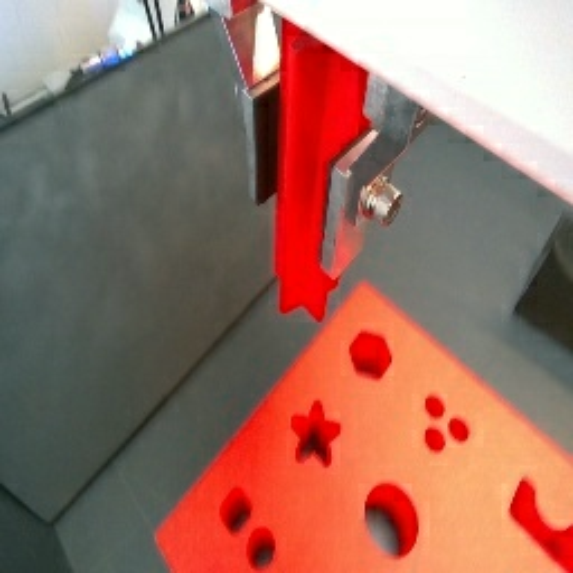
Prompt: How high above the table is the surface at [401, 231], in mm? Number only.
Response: 0

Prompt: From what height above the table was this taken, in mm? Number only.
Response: 309

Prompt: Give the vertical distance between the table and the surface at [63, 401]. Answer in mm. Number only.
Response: 47

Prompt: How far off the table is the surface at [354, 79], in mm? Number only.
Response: 250

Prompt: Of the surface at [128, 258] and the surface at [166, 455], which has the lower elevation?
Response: surface at [166, 455]

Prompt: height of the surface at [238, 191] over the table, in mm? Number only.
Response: 68

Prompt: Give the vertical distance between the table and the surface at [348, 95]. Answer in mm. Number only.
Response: 246

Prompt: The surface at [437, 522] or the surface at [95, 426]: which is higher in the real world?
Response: surface at [437, 522]

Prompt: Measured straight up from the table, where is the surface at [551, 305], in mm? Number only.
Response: 30

